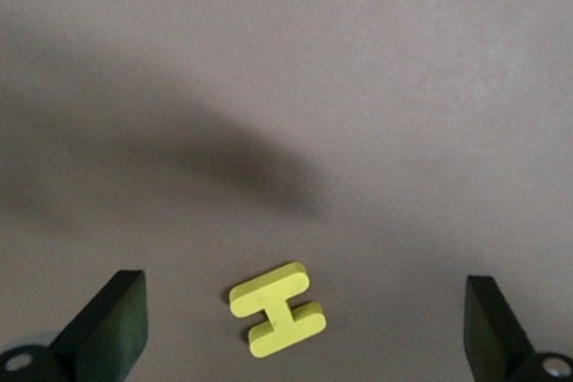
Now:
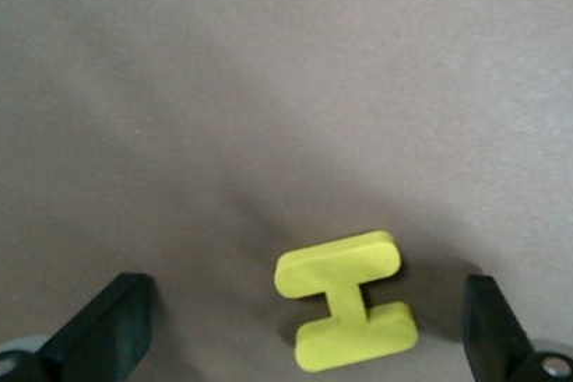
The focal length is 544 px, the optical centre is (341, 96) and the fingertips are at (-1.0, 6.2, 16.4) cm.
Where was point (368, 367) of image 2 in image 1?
[297, 348]
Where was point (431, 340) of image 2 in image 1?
[335, 323]
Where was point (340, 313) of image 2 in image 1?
[275, 319]
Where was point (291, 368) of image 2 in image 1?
[247, 356]
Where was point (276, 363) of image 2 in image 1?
[237, 355]
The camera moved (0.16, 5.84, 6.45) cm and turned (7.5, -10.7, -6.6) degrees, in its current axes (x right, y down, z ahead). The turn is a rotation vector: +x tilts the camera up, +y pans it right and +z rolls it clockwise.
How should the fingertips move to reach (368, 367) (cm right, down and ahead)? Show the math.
Match in image 1: (297, 348)
Lens distortion: small
With the camera's turn undone = (297, 348) rotated by (-7.5, 10.7, 6.6) degrees = (364, 438)
Disparity in y = 438 - 367 = 71 px
Pixels from centre = 438 - 96 = 342 px
Depth = (focal length × move down - pixels from centre × move ahead) / disparity = (544 × 5.84 - 342 × 6.45) / 71 = (3176.96 - 2205.9) / 71 = 971.06 / 71 = 13.7 cm
Right of the camera = (x - centre x) × depth / focal length = (368 - 341) × 13.7 / 544 = 0.7 cm
Down from the camera = (y - centre y) × depth / focal length = (367 - 96) × 13.7 / 544 = 6.8 cm
From the fingertips = (right, down, depth) - fingertips = (0.7, 6.8, 13.7) - (-1.0, 6.2, 16.4) = (1.7, 0.6, -2.7) cm
Would closing now pinch that exact spot? maybe
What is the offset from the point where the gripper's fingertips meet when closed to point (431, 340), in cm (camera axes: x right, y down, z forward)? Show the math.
Match in image 1: (335, 323)
Lens distortion: small
With the camera's turn undone = (335, 323) rotated by (-7.5, 10.7, 6.6) degrees = (408, 419)
Disparity in y = 419 - 340 = 79 px
Pixels from centre = 419 - 96 = 323 px
Depth = (focal length × move down - pixels from centre × move ahead) / disparity = (544 × 5.84 - 323 × 6.45) / 79 = (3176.96 - 2083.35) / 79 = 1093.61 / 79 = 13.8 cm
Right of the camera = (x - centre x) × depth / focal length = (431 - 341) × 13.8 / 544 = 2.3 cm
Down from the camera = (y - centre y) × depth / focal length = (340 - 96) × 13.8 / 544 = 6.2 cm
From the fingertips = (right, down, depth) - fingertips = (2.3, 6.2, 13.8) - (-1.0, 6.2, 16.4) = (3.3, 0.0, -2.6) cm
Would closing now pinch that exact spot? maybe
